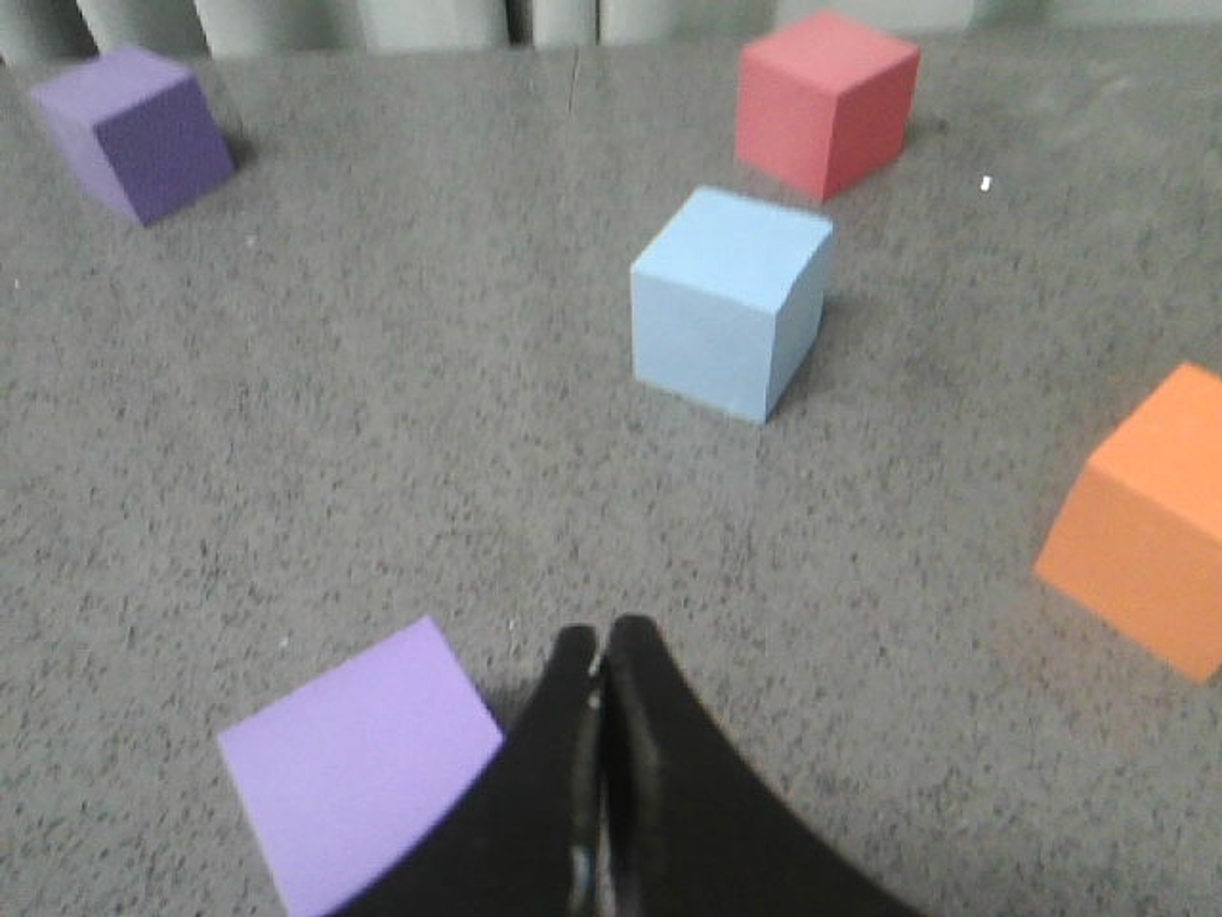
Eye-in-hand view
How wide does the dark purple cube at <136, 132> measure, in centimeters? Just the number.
8.3
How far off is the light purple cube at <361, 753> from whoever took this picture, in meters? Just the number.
0.237
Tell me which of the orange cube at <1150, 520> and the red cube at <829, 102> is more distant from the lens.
red cube
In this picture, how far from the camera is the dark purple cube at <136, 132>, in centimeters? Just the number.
46.5
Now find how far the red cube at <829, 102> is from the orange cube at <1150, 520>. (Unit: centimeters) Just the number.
24.6
